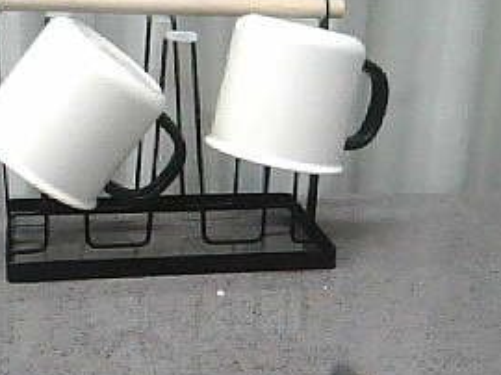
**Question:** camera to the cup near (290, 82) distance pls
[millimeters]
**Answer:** 558 millimeters

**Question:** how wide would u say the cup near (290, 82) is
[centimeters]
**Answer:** 8.7 centimeters

